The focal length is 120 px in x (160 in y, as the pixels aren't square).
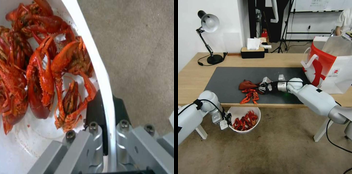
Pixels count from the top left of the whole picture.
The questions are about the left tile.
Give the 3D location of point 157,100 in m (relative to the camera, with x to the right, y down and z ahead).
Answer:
(0.396, 0.058, 0.633)

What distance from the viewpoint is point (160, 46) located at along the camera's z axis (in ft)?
1.929

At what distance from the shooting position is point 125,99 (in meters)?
0.681

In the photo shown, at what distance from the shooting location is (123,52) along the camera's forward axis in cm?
64.6

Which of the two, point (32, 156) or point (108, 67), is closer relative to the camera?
point (32, 156)

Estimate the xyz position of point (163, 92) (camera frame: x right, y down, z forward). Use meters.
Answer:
(0.420, 0.024, 0.617)

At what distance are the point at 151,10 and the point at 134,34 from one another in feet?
0.382

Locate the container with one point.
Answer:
(98, 65)

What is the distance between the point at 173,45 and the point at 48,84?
2.175ft

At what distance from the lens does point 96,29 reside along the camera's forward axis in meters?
0.666

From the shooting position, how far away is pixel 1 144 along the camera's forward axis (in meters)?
0.208

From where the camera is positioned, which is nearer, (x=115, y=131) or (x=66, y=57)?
(x=115, y=131)

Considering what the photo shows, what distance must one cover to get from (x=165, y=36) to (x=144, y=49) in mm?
109

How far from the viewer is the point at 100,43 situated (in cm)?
67.3

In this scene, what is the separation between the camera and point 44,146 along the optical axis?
20.8 centimetres

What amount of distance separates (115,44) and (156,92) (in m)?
0.302

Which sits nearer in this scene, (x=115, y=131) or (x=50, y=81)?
(x=115, y=131)

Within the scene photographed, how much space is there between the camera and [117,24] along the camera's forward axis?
24.82 inches
